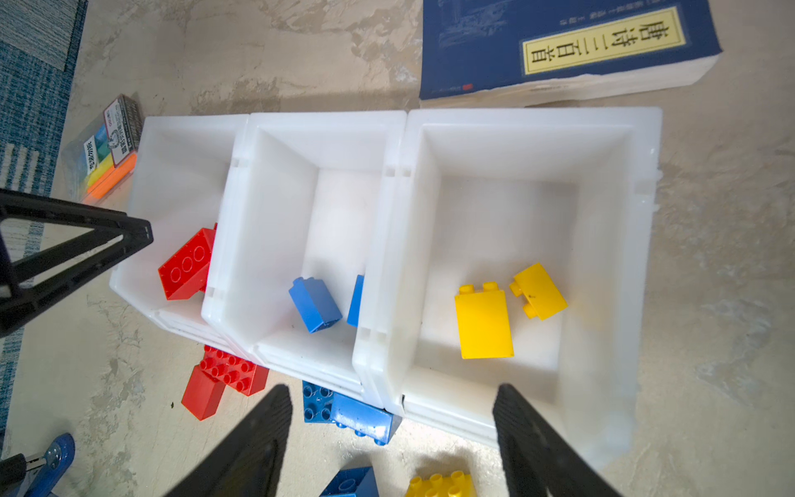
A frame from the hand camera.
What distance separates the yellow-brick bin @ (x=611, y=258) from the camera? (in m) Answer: 0.133 m.
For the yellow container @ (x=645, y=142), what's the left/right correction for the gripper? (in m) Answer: 0.116 m right.
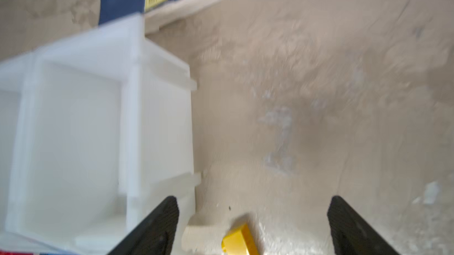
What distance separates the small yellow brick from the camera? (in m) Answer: 0.156 m.
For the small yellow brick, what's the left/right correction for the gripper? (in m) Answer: 0.008 m left.
